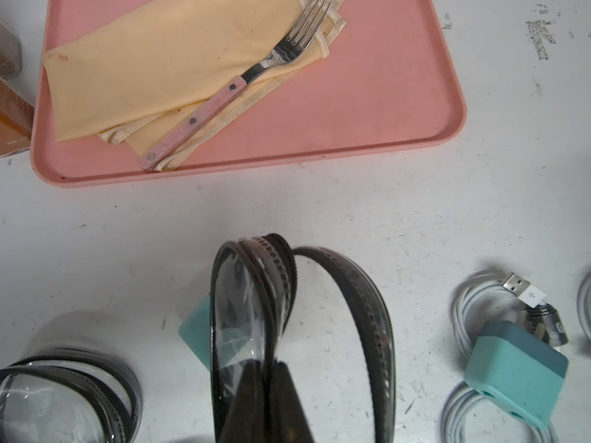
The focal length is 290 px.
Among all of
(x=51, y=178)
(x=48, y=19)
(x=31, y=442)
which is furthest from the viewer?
(x=48, y=19)

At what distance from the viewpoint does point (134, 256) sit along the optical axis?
0.733 feet

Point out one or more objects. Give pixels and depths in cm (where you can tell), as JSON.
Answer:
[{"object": "fork", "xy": [245, 79], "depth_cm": 25.5}, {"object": "open black oval case", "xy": [241, 300]}, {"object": "teal adapter", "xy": [194, 335], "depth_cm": 19.2}]

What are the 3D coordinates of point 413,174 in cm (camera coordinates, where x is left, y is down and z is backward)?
(-10.1, -3.9, -26.4)

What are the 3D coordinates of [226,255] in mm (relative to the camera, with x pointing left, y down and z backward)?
(26, 12, -105)

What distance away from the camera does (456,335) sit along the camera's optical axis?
0.234m

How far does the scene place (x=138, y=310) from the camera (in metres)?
0.215

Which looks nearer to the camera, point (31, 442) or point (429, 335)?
point (31, 442)

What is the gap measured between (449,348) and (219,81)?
278 millimetres

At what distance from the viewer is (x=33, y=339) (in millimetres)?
202

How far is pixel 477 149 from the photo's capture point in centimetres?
27.6

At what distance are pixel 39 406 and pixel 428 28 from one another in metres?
0.423

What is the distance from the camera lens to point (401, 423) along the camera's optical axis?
0.713 ft

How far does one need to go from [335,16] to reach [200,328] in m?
0.289

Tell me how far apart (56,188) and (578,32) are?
52.0cm

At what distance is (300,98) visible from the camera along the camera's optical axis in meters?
0.268

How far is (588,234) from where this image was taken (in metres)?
0.266

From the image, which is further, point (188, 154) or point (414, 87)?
point (414, 87)
